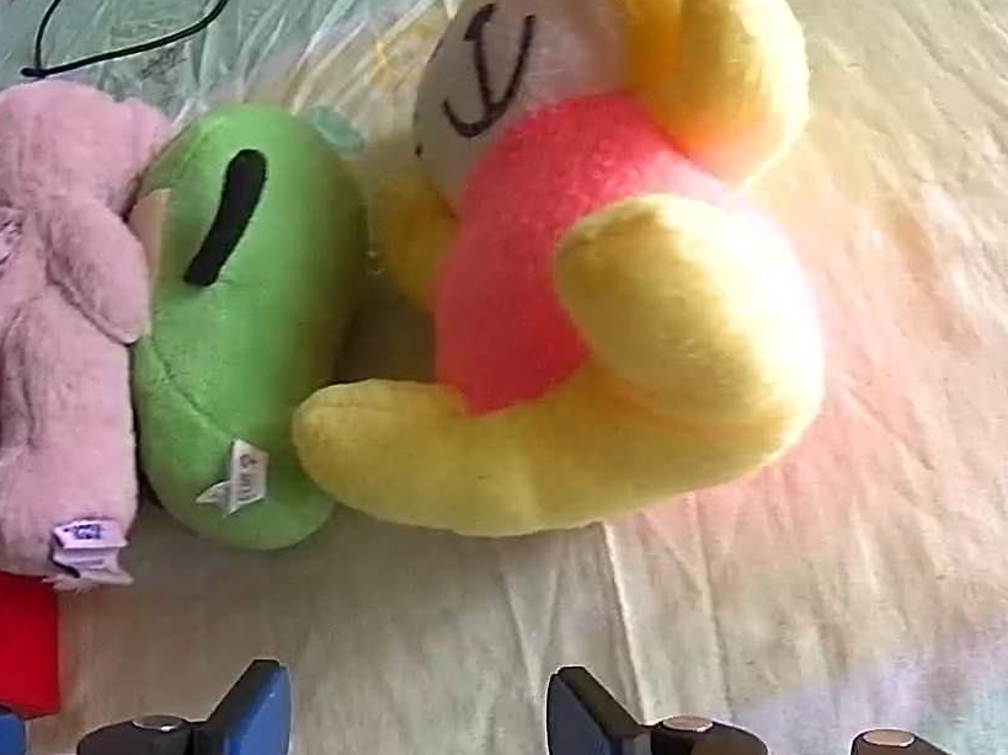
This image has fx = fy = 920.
If a divider were set up midway between the green plush at (249, 212) and the pink plush at (10, 322), which compartment would the green plush at (249, 212) end up in, from the camera's view: left or right? -> right
Sweeping across the picture rightward, which of the green plush at (249, 212) or the pink plush at (10, 322) gets touched last? -> the green plush
